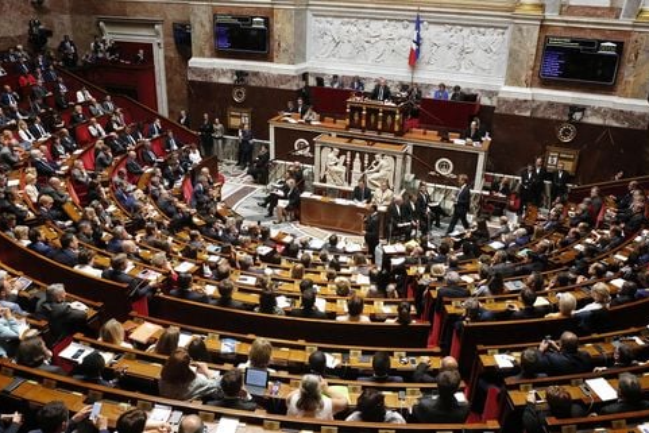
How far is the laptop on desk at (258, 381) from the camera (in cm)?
447.7
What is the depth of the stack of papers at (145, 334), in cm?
541.6
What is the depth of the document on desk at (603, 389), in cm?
471.5
